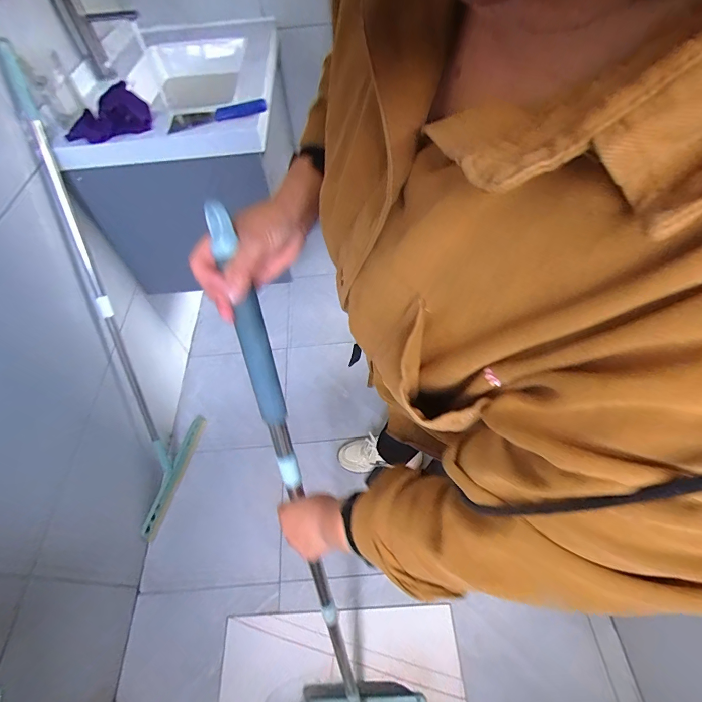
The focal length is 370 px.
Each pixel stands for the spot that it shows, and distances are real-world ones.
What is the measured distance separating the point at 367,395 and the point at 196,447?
24.68 inches

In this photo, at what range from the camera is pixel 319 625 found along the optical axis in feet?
3.309

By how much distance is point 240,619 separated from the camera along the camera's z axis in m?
1.007

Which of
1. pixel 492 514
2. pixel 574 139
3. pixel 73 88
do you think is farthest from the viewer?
pixel 73 88

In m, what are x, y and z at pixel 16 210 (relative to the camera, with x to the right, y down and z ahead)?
(-0.650, -0.273, 0.723)

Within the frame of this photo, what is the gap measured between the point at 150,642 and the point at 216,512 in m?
0.343

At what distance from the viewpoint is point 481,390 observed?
0.187m

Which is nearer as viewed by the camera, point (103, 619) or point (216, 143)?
point (216, 143)

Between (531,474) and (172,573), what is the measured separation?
1.231 meters

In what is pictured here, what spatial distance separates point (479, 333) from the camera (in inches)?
6.71

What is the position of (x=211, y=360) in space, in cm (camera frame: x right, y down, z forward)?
(-56.1, 3.7, 149.5)

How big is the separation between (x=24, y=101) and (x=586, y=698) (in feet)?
5.853

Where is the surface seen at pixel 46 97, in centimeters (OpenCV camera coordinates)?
(-63.0, -52.4, 76.9)

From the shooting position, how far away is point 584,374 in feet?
0.419

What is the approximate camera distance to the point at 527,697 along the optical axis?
2.916 ft

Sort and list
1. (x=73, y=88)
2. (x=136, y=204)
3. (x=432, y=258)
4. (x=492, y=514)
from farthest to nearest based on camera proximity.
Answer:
(x=136, y=204), (x=73, y=88), (x=492, y=514), (x=432, y=258)

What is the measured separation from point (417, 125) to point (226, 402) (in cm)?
138.4

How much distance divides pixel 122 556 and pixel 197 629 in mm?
283

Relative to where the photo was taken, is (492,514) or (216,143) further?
(216,143)

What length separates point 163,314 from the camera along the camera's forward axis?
1352 millimetres

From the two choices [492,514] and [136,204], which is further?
[136,204]

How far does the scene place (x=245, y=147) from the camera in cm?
85.7

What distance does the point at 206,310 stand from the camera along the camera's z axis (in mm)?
1669
